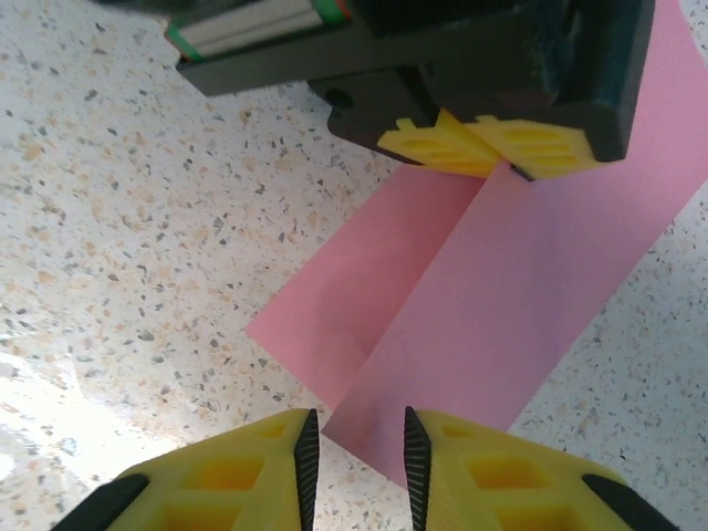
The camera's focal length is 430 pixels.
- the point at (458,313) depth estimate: 14.1 cm
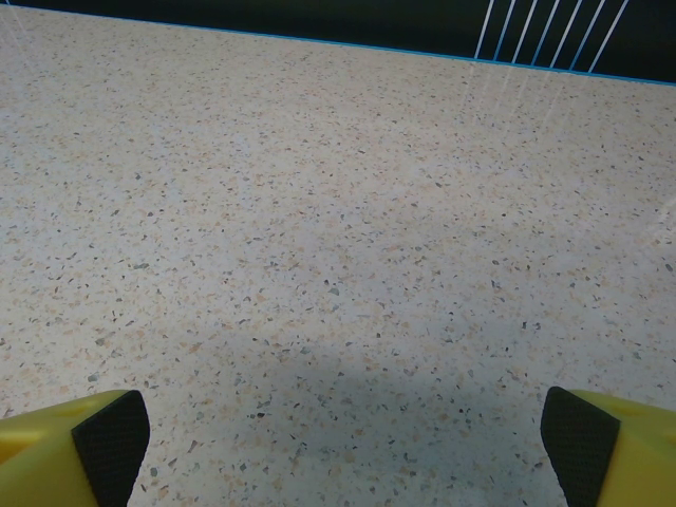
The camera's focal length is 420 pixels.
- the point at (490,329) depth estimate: 20.0 cm
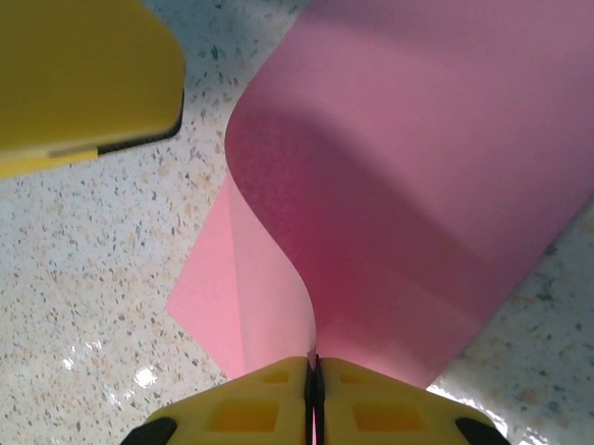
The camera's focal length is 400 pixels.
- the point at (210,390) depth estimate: 7.2 cm
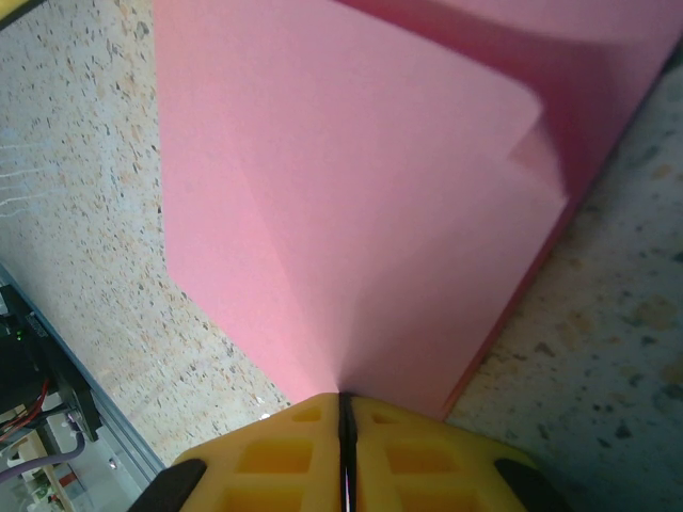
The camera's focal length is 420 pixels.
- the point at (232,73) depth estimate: 8.0 cm
